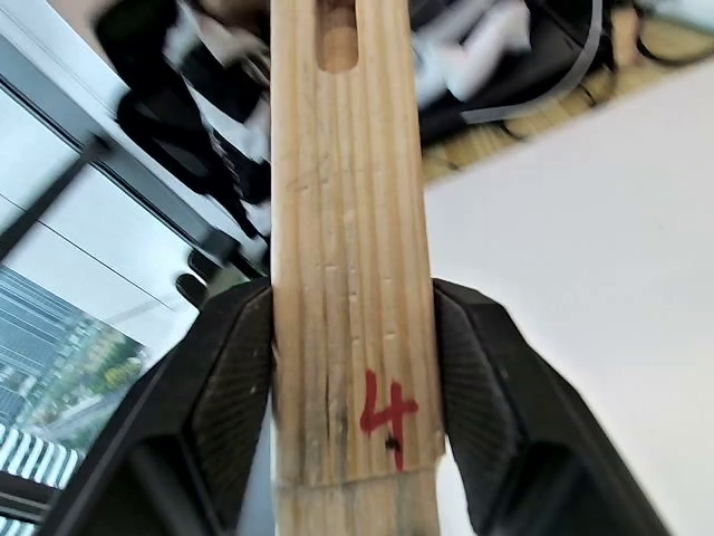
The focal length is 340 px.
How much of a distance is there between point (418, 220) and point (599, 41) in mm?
556

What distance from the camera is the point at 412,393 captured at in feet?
0.260

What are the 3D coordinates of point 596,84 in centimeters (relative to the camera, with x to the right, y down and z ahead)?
(30.8, -24.4, 43.0)

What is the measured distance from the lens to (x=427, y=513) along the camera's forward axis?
77 millimetres

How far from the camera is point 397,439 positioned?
3.06 inches

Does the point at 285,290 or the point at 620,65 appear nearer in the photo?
the point at 285,290

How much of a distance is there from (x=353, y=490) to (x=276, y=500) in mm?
18

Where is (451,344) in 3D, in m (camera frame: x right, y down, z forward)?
(0.022, 0.015, 0.076)

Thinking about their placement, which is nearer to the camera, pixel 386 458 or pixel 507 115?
pixel 386 458

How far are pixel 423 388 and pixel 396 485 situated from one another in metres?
0.022

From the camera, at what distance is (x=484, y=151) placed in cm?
47.6

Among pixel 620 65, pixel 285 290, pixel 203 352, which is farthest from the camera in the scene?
pixel 620 65

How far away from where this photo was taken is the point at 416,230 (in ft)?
0.290

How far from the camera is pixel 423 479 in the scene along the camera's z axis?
0.077 metres

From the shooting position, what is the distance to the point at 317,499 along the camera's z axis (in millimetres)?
77

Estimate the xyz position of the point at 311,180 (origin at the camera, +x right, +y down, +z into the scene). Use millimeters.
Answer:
(-11, -26, 90)

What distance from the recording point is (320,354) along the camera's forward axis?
3.20 inches

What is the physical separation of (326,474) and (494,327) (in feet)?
0.164

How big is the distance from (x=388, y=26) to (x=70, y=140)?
5.575 feet

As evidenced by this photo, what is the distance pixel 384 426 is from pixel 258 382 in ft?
0.100

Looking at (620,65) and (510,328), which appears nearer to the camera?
(510,328)

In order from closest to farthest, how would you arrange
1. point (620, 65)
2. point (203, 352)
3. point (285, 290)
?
point (203, 352), point (285, 290), point (620, 65)

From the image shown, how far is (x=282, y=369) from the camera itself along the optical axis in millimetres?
81
